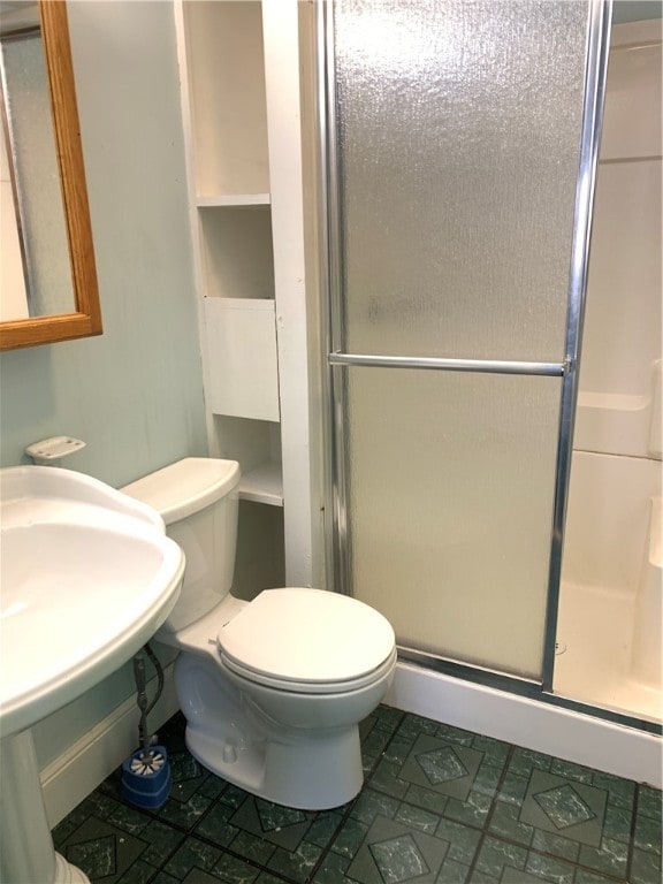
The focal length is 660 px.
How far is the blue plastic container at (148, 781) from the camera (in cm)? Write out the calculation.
Edge pixels: (151, 745), (151, 810)
True span ≈ 16.2 cm
Span in pixels = 810 - 745 = 65 px
Distance from the camera = focal length · true span / span in pixels = 660 · 16.2 / 65 = 164.5 cm
